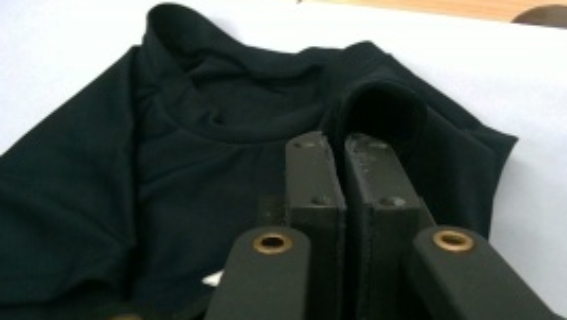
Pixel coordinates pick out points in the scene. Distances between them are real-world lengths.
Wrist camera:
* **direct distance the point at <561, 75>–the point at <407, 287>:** 19.5 cm.
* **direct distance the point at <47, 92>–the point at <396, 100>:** 28.8 cm.
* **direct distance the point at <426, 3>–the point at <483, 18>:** 4.0 cm.
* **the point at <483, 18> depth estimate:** 28.4 cm.
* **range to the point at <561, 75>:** 22.3 cm.
